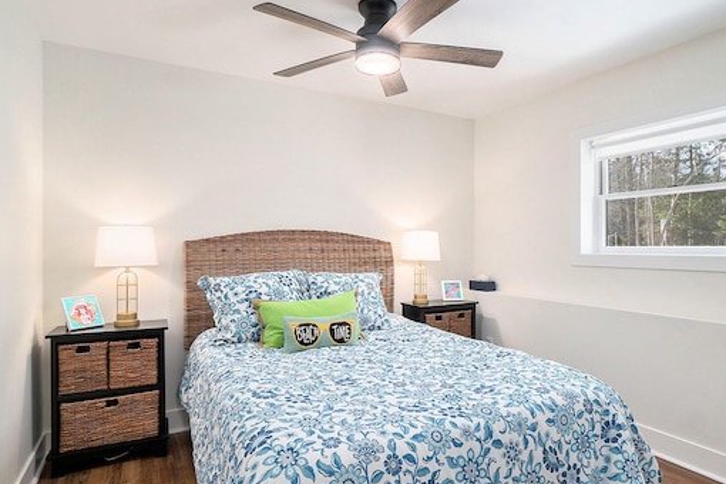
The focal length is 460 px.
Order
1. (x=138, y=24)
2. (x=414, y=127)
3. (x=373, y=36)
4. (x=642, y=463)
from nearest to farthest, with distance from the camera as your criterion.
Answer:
1. (x=642, y=463)
2. (x=373, y=36)
3. (x=138, y=24)
4. (x=414, y=127)

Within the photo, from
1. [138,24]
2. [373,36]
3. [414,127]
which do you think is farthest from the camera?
[414,127]

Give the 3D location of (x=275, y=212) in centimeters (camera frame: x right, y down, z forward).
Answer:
(-65, -22, 356)

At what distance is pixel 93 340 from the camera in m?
2.68

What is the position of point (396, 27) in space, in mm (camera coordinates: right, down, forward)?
(157, -970, 2105)

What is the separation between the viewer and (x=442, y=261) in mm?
4259

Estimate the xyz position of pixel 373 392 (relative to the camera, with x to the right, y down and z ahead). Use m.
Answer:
(0.05, 0.59, 1.79)

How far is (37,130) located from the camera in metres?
2.80

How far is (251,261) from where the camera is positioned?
11.2ft

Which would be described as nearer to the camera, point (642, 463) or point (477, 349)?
point (642, 463)

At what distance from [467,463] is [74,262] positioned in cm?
267

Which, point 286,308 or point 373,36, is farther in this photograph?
point 286,308

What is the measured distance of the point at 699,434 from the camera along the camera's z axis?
2445 millimetres

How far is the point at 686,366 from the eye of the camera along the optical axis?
2.50 meters

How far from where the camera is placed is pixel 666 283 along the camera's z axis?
274 cm

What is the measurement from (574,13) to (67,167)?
3070 millimetres

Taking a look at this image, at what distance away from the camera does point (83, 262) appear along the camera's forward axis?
3021 mm

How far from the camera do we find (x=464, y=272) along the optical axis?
4355 mm

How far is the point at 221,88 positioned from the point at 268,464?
9.13 ft

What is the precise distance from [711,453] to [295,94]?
11.7 feet

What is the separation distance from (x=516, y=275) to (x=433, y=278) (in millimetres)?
739

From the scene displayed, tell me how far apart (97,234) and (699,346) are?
3.56m

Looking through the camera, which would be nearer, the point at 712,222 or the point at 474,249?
the point at 712,222
